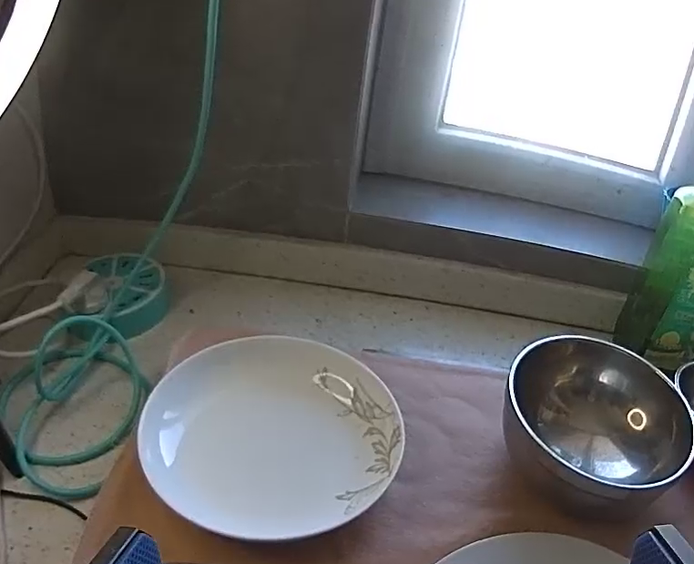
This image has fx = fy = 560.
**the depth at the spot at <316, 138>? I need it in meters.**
0.533 m

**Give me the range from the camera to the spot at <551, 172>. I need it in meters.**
0.631 m

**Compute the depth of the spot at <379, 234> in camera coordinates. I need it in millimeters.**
579 mm

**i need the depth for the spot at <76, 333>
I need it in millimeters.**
496 mm

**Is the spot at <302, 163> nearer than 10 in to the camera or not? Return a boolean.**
False

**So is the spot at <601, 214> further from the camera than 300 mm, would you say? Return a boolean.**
True

